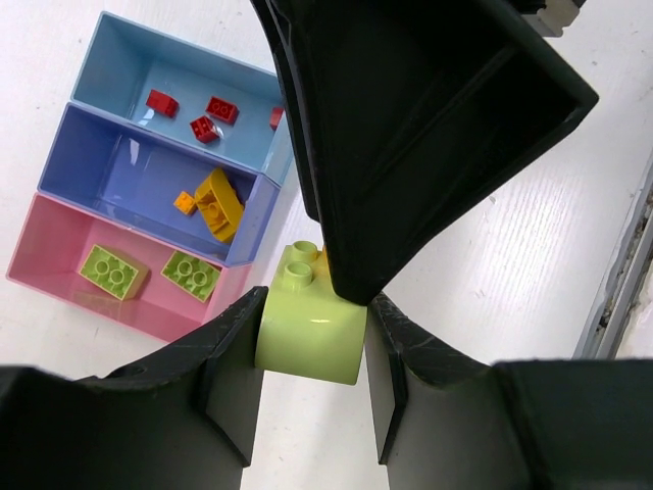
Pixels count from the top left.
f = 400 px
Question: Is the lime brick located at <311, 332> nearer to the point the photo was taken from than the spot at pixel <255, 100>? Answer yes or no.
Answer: yes

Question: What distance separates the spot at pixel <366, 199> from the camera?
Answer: about 10.2 cm

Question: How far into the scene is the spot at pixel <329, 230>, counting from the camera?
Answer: about 10.6 cm

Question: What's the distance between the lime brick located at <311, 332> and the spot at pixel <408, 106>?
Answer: about 6.7 cm

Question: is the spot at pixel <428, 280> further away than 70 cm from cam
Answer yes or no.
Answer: no

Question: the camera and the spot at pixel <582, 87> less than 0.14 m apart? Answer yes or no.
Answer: yes

